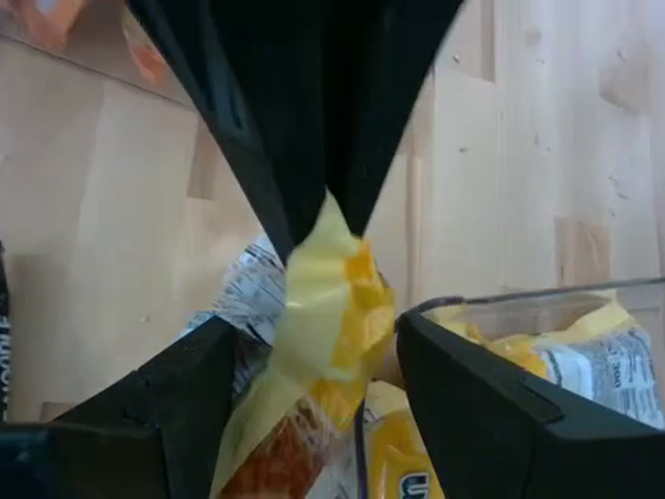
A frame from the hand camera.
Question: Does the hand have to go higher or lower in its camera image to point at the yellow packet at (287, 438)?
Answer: Down.

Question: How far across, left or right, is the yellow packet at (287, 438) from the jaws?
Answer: Left by 0.8 centimetres.

